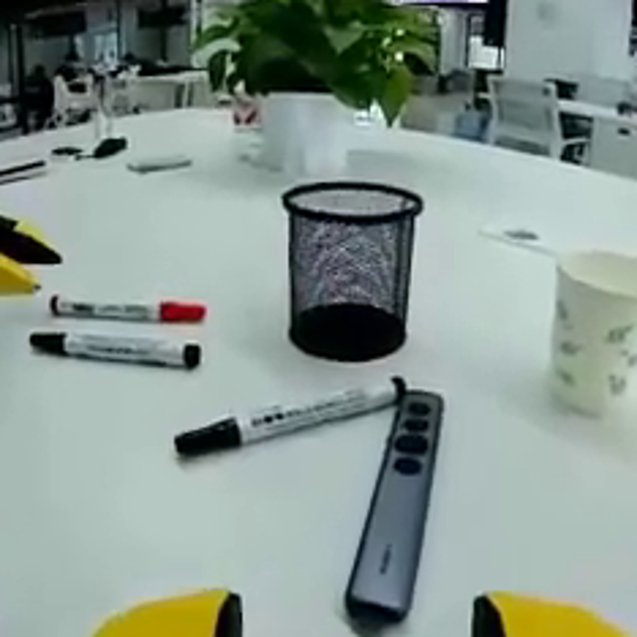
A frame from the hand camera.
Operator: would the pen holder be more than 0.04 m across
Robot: Yes
